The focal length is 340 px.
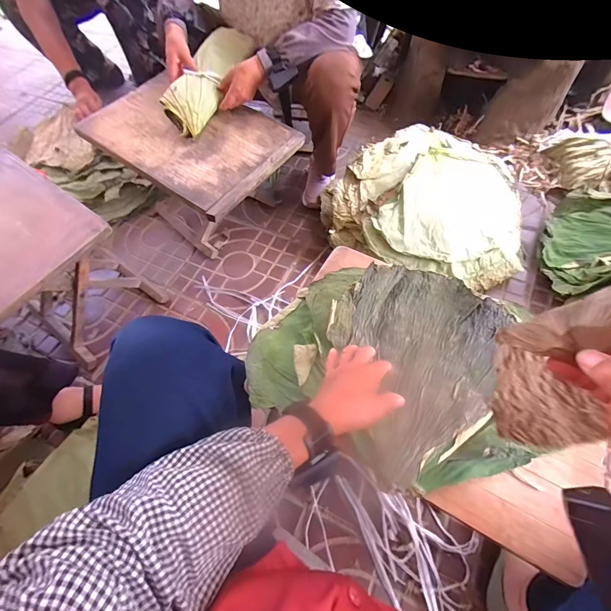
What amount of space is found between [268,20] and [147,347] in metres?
0.859

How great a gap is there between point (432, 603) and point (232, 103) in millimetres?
1095

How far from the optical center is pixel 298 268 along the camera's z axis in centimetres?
101.6

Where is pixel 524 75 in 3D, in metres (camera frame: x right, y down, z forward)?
(0.641, -0.673, 0.988)

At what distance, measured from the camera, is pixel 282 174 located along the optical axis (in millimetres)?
1200

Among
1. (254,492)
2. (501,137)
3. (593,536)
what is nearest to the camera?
(593,536)

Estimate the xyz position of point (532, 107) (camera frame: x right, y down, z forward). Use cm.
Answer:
(71.4, -62.3, 106.5)

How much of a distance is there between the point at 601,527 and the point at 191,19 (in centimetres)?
113.9

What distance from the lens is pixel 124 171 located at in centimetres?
110.6

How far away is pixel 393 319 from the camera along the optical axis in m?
0.554

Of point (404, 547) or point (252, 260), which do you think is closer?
point (404, 547)

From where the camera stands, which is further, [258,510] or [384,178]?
[384,178]

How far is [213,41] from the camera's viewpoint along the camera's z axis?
2.675 feet

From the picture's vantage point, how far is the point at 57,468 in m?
0.713

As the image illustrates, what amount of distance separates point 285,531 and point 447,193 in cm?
84.4

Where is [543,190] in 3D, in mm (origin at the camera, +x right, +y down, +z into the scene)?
(744, -358, 1056)

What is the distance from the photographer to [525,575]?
1.703 ft

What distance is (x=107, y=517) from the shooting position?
24.7 cm

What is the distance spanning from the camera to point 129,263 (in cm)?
100.7

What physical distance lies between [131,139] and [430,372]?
2.779ft

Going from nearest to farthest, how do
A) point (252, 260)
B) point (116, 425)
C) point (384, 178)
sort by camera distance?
point (116, 425), point (384, 178), point (252, 260)

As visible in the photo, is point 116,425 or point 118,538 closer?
point 118,538

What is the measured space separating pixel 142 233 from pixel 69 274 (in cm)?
36.5
